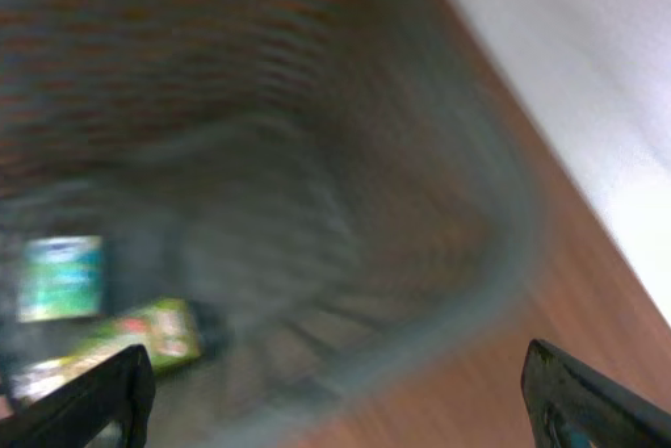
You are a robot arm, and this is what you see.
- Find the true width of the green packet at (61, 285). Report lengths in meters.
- 0.069 meters
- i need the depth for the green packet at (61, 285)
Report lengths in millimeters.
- 406 millimeters
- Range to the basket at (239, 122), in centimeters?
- 48.8 centimeters
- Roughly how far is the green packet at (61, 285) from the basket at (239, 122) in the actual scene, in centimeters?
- 24.5 centimeters
